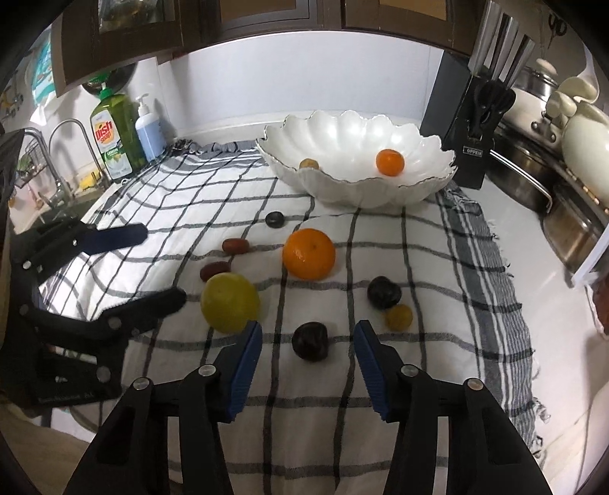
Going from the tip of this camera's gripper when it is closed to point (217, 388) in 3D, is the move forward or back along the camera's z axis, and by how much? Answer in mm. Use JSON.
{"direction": "back", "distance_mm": 63}

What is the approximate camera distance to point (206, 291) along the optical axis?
0.549 ft

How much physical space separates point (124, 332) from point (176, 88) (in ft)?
1.81

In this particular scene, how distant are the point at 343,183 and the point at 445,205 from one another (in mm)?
180

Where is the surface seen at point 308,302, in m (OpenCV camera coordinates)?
(0.001, 0.035, 0.199)

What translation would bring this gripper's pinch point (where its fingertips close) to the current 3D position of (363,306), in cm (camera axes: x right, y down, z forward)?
(4.6, 0.1, 6.6)

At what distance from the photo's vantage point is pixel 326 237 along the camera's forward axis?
0.674ft

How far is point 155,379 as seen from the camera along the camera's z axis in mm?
150

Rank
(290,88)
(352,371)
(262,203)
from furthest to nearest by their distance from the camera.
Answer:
(290,88) → (262,203) → (352,371)

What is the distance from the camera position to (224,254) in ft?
0.79

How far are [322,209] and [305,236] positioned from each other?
0.10 m

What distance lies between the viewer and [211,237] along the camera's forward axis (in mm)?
261

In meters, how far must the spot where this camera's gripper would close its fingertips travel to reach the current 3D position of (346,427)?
0.08

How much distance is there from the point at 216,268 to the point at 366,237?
160 mm

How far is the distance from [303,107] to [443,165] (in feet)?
1.04

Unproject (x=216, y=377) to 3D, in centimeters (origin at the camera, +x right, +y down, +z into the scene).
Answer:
(-3.2, 4.0, 7.0)

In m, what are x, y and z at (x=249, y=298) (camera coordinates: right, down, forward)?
(-0.044, 0.027, 0.170)

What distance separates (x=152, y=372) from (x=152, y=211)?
0.27 m

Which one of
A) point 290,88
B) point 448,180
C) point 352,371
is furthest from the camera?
point 290,88

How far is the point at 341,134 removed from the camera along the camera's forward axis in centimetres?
38.9

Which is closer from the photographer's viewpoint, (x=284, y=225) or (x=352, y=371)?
(x=352, y=371)

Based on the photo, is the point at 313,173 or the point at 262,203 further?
the point at 262,203

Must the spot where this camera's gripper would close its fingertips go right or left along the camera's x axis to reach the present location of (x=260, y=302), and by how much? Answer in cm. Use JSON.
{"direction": "left", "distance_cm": 4.2}

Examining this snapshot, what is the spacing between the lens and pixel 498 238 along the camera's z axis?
0.24 m

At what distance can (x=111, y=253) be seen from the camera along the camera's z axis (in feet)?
0.84

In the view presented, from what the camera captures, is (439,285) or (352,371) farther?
(439,285)

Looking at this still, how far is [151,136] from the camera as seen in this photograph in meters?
0.39
